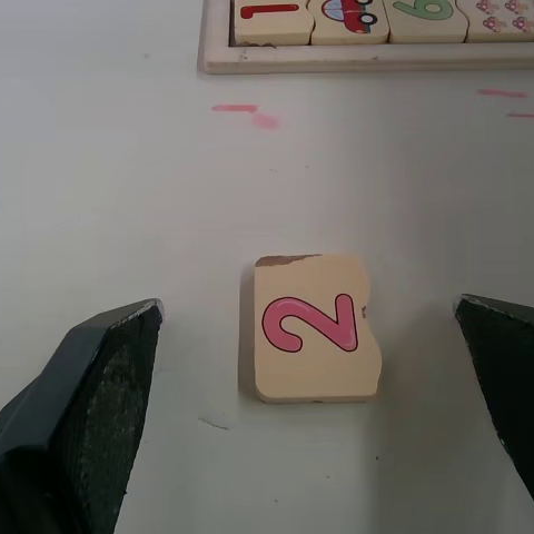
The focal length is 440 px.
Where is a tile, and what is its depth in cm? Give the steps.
Pixel: (344, 21)
Endpoints: (315, 22), (387, 22)
Size in the image = 387 - 315 = 72 px
Physical size: about 2.6 cm
Distance = focal length * physical size / size in the image = 440 * 2.6 / 72 = 15.9 cm
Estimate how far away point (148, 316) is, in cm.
9.5
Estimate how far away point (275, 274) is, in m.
0.111
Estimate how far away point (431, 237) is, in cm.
11.8
